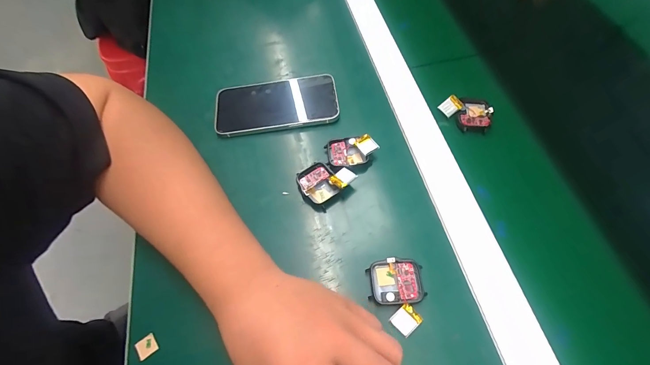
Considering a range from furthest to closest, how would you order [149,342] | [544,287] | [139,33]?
[544,287], [139,33], [149,342]

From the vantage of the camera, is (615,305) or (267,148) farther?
(615,305)

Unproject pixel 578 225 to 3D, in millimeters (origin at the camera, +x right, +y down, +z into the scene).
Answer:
(746, 127, 909)

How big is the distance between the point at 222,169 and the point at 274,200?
0.08 metres

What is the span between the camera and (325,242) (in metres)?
0.29

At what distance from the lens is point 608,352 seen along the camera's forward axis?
2.593ft

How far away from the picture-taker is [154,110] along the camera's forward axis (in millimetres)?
316

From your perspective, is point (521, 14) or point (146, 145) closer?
point (146, 145)

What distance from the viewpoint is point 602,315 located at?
839 millimetres

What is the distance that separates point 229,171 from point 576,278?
1029mm

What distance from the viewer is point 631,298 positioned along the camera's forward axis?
826 millimetres

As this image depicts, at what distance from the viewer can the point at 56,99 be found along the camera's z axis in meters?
0.24

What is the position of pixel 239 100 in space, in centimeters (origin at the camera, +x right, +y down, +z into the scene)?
(-10.4, -10.1, 37.6)

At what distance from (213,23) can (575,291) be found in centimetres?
117.8

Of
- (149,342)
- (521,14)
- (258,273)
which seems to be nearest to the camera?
(258,273)

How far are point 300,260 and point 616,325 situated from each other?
995 millimetres

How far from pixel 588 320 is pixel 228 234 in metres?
1.07

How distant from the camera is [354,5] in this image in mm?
678

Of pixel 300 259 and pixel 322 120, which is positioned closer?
pixel 300 259

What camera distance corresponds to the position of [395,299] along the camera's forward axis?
0.851ft

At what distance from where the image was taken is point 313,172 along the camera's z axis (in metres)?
0.32

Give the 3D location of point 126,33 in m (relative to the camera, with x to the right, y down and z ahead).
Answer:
(-0.533, -0.400, 0.828)

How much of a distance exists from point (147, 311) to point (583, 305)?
109.5 cm
